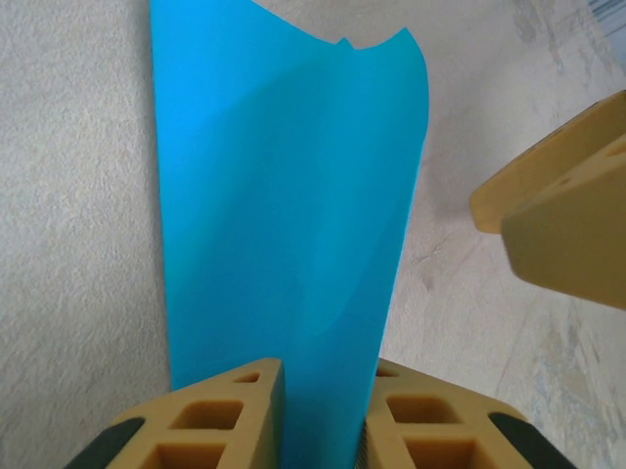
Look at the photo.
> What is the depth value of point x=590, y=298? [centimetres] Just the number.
7.1
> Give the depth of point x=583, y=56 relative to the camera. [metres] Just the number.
0.349
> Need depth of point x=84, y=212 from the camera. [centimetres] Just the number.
8.4
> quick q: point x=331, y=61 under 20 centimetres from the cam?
Yes.
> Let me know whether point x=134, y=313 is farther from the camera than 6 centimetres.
Yes.
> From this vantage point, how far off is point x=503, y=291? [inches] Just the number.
6.9
